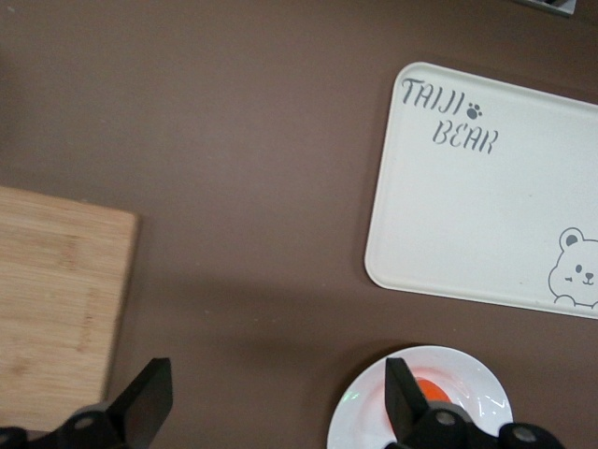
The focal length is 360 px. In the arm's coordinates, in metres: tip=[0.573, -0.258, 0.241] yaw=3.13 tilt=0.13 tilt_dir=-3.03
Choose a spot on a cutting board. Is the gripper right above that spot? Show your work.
Cutting board: pixel (65, 250)
Where the gripper would land: (265, 268)
Offset right in the image ≈ -0.203 m
Offset up in the image ≈ 0.031 m
Image right, in the arm's axes = (cos(yaw), sin(yaw)) = (cos(3.13), sin(3.13)) = (-1.000, 0.012)
Image up, in the arm's axes = (-sin(yaw), cos(yaw)) = (-0.012, -1.000)
Move = offset right × image right + offset up × image up = -0.203 × (-1.000, 0.012) + 0.031 × (-0.012, -1.000) = (0.203, -0.033) m
Target = tip + move = (0.573, -0.258) + (0.203, -0.033) = (0.776, -0.291) m
Distance to move = √(0.203² + (-0.033)²) = 0.206 m
Lined up (within 0.02 m)? 0.206 ≥ 0.02, so no
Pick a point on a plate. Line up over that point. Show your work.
Plate: pixel (360, 425)
Where the gripper would land: (265, 268)
Offset right in the image ≈ 0.104 m
Offset up in the image ≈ -0.187 m
Image right, in the arm's axes = (cos(yaw), sin(yaw)) = (cos(3.13), sin(3.13)) = (-1.000, 0.012)
Image up, in the arm's axes = (-sin(yaw), cos(yaw)) = (-0.012, -1.000)
Move = offset right × image right + offset up × image up = 0.104 × (-1.000, 0.012) + (-0.187) × (-0.012, -1.000) = (-0.102, 0.188) m
Target = tip + move = (0.573, -0.258) + (-0.102, 0.188) = (0.471, -0.070) m
Distance to move = √((-0.102)² + 0.188²) = 0.214 m
Lined up before moving (within 0.02 m)? 0.214 ≥ 0.02, so no
